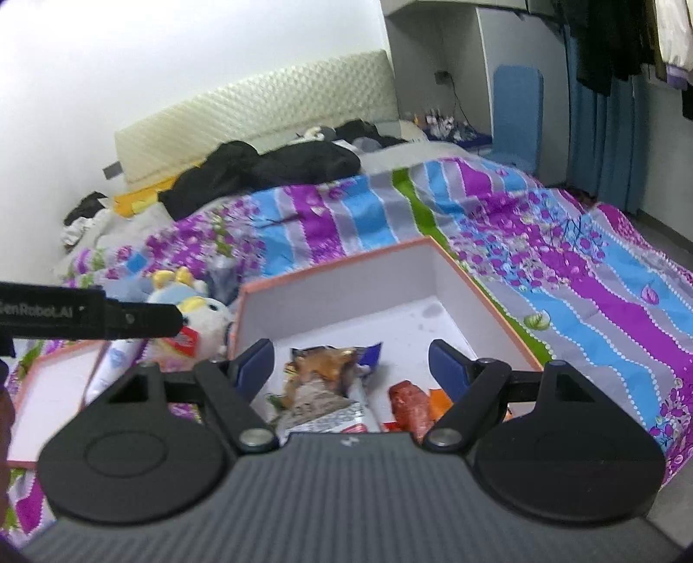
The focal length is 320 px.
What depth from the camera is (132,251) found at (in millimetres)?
786

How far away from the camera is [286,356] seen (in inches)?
19.67

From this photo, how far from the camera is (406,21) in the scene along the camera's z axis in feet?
5.183

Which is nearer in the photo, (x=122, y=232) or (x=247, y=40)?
(x=122, y=232)

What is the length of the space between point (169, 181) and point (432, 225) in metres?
1.638

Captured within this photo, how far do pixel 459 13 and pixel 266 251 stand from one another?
180.3 cm

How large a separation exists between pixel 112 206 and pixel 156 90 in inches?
31.31

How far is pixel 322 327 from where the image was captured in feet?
1.779

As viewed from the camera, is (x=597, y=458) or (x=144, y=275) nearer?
(x=597, y=458)

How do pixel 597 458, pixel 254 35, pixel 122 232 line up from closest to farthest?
pixel 597 458 < pixel 122 232 < pixel 254 35

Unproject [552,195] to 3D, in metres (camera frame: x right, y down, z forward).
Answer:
(0.492, -0.179, 0.666)

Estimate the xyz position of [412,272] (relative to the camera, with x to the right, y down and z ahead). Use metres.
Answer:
(0.098, 0.006, 0.518)

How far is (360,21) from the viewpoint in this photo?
1.598 m

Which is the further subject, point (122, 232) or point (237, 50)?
point (237, 50)

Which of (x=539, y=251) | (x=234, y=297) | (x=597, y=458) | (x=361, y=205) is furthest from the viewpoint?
(x=361, y=205)

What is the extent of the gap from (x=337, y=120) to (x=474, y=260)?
1544 mm

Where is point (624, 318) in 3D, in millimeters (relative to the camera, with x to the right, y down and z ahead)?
(441, 82, 375)

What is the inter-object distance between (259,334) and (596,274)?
61.0cm

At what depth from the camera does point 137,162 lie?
5.433 feet

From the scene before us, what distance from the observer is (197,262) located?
67.7 cm

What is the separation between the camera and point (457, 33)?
1.503m

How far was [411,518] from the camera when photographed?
1.45 inches

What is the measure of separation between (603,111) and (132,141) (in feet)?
9.893
